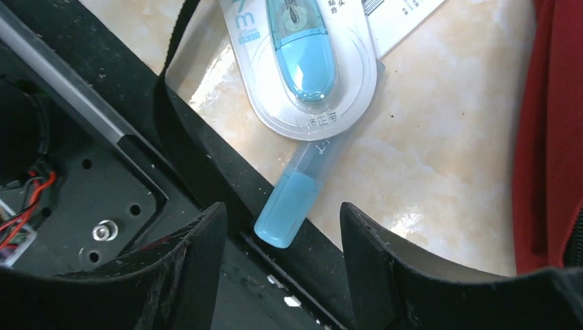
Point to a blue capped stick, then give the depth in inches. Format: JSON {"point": [292, 206], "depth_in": 6.5}
